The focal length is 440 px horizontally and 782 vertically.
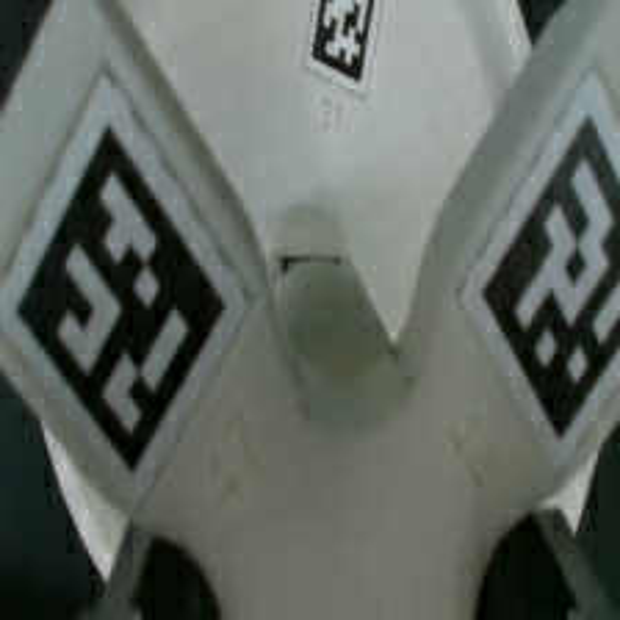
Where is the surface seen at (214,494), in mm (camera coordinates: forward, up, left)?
(60, -15, 14)

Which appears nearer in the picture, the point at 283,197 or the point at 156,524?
the point at 156,524

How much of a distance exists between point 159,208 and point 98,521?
0.158 meters

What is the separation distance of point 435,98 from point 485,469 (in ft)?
0.433

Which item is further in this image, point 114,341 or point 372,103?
point 372,103

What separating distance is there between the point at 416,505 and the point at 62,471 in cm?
15.7

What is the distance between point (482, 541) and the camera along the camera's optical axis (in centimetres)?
6.6

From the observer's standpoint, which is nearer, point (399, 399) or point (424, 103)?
point (399, 399)

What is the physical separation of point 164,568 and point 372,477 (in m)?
0.030

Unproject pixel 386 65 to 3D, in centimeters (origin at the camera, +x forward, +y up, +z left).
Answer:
(17.4, 5.4, -2.9)

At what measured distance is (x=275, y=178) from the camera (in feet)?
0.576

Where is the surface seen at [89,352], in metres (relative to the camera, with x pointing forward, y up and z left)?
(0.053, -0.003, 0.027)

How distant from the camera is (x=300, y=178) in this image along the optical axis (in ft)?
0.580

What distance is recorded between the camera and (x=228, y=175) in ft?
0.569

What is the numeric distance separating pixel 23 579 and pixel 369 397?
7.54 inches

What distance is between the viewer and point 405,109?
0.581 feet

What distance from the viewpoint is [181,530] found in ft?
0.200

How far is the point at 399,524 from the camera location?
65mm

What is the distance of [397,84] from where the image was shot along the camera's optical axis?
175 millimetres

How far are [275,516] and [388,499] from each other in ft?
0.054

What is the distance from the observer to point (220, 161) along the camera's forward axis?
17.2cm
